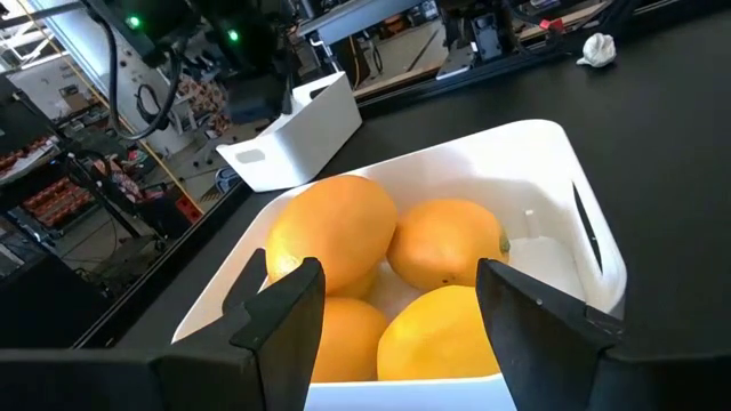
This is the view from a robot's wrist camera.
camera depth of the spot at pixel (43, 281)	201.4 centimeters
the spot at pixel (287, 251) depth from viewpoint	19.9 centimeters
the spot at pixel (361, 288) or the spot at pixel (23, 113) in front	the spot at pixel (361, 288)
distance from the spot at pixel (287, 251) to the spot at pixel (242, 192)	38.5 centimeters
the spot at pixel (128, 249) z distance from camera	280.9 centimeters
